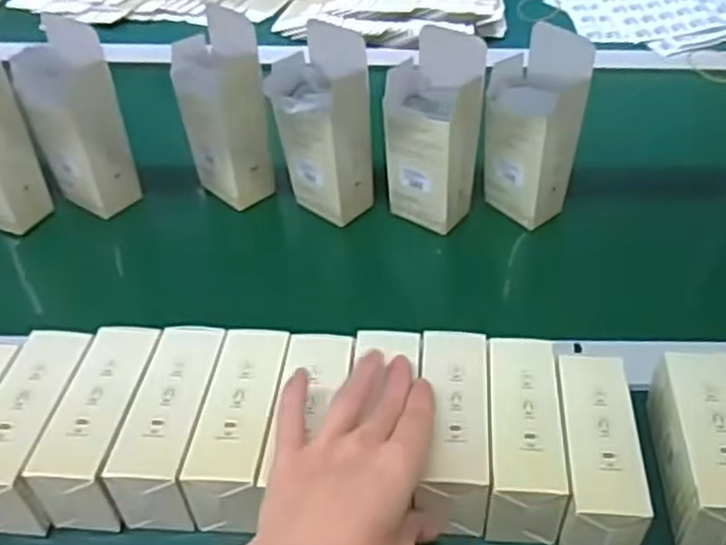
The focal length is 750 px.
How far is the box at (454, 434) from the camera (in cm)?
45.5
